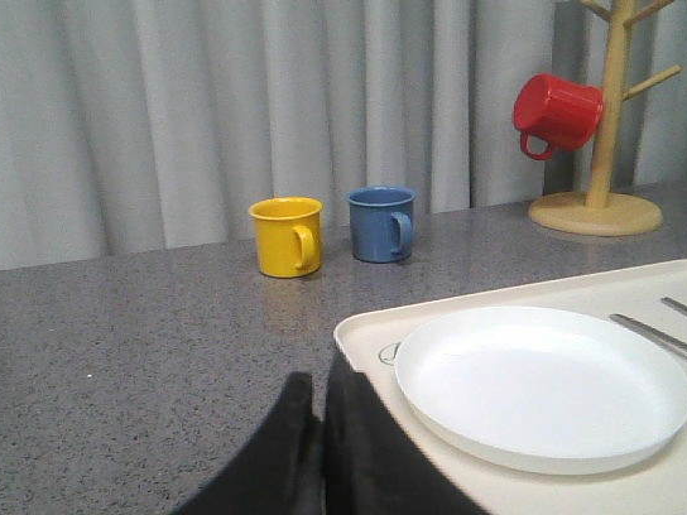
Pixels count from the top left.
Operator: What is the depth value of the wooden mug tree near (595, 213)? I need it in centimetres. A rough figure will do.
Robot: approx. 75 centimetres
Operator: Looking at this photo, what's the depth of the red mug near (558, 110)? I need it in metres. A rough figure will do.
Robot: approx. 0.67 metres
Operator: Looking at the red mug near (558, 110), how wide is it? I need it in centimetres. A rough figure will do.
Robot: approx. 9 centimetres
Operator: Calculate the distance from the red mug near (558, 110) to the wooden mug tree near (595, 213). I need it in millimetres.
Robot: approx. 147 millimetres
